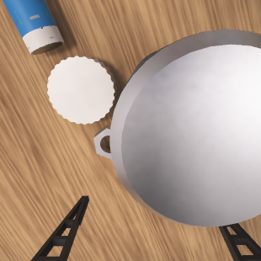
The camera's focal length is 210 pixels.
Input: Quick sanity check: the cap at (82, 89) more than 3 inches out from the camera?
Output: Yes.
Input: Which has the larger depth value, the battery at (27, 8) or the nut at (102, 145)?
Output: nut
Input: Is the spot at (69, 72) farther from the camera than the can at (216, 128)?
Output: Yes.
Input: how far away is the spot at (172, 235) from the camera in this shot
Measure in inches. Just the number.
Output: 8.9
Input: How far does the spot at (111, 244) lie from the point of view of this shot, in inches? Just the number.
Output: 9.3
